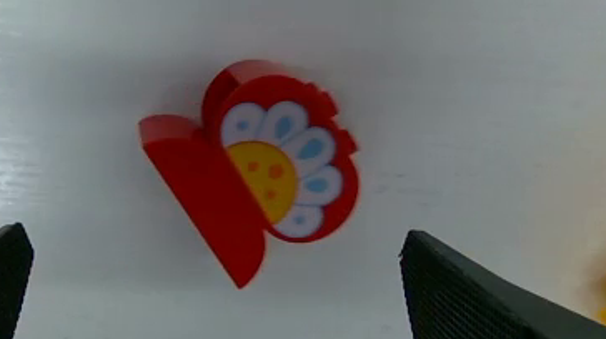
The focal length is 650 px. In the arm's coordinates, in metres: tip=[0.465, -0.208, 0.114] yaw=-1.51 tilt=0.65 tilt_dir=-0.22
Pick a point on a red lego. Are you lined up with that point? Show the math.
Red lego: at (255, 170)
Going straight down, the gripper lands at: (180, 163)
Error right in the picture ≈ 0.025 m
Error up in the picture ≈ -0.004 m
Picture right, in the arm's axes = (cos(yaw), sin(yaw)) = (cos(-1.51), sin(-1.51)) = (0.061, -0.998)
Picture up, in the arm's axes = (-sin(yaw), cos(yaw)) = (0.998, 0.061)
Move = error right * picture right + error up * picture up = 0.025 * (0.061, -0.998) + (-0.004) * (0.998, 0.061) = (-0.002, -0.025) m
Goal = tip + move = (0.465, -0.208) + (-0.002, -0.025) = (0.463, -0.233) m
Length of the move = sqrt((-0.002)^2 + (-0.025)^2) = 0.025 m
Lined up (within 0.02 m)? 0.025 >= 0.02, so no
